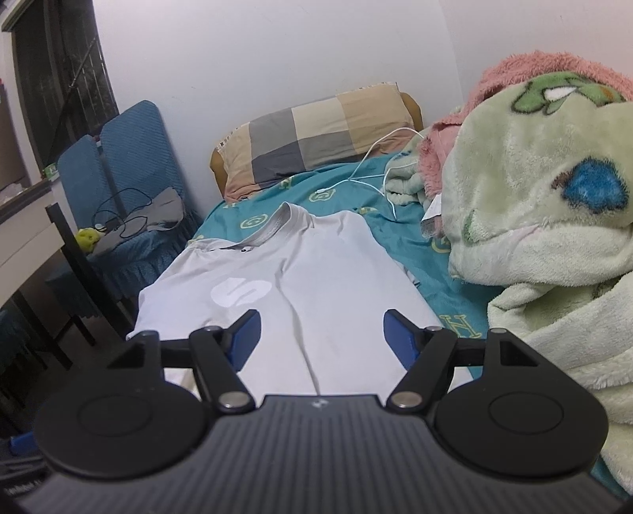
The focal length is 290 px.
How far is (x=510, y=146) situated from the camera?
246 millimetres

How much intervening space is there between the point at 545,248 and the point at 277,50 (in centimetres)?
120.3

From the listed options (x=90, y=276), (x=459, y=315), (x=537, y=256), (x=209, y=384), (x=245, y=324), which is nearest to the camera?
(x=209, y=384)

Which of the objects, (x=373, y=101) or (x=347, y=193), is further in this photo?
(x=373, y=101)

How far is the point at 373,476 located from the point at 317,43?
50.61 inches

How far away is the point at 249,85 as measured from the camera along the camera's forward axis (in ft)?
3.519

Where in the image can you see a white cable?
[368,180]

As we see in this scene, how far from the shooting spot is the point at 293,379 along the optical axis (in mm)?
286

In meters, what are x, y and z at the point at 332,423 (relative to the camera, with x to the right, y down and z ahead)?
(0.002, 0.034, 0.049)

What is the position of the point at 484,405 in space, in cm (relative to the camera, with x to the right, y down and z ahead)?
(3.5, 3.5, 5.0)

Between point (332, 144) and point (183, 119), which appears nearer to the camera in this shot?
point (332, 144)

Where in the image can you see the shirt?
(407,292)

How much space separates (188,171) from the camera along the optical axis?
125.8 centimetres

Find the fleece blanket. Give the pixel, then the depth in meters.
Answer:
(533, 206), 0.200 meters

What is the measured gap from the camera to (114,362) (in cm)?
6.4

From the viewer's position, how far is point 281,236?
57.2 centimetres

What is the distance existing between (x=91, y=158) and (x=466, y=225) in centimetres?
155.2

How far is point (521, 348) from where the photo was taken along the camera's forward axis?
0.071m

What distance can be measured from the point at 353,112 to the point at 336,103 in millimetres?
71

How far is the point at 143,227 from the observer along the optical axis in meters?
0.956
